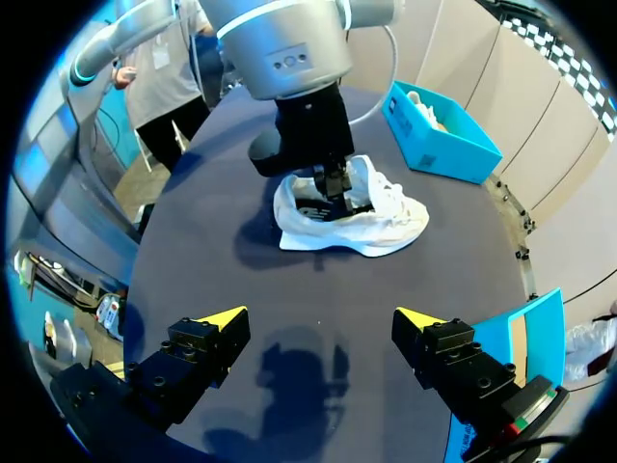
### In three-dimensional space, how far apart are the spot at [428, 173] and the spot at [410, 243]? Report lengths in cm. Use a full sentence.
Going straight from the spot at [428, 173] to the spot at [410, 243] covers 25.5 cm.

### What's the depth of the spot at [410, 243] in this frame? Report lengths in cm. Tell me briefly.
The spot at [410, 243] is at a depth of 37.8 cm.

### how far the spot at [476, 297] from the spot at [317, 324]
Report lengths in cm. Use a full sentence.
In the real scene, the spot at [476, 297] and the spot at [317, 324] are separated by 34.2 cm, point to point.

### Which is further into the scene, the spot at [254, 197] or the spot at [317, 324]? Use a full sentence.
When the spot at [254, 197] and the spot at [317, 324] are compared by camera distance, the farther is the spot at [254, 197].

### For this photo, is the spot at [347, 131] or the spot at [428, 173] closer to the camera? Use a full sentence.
Between the spot at [347, 131] and the spot at [428, 173], the one more in the foreground is the spot at [347, 131].

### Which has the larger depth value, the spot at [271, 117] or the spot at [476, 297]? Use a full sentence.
As for the spot at [271, 117] and the spot at [476, 297], the farther away is the spot at [271, 117].

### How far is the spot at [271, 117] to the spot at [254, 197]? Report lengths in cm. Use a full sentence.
Measured point to point, the spot at [271, 117] and the spot at [254, 197] are 34.3 cm apart.

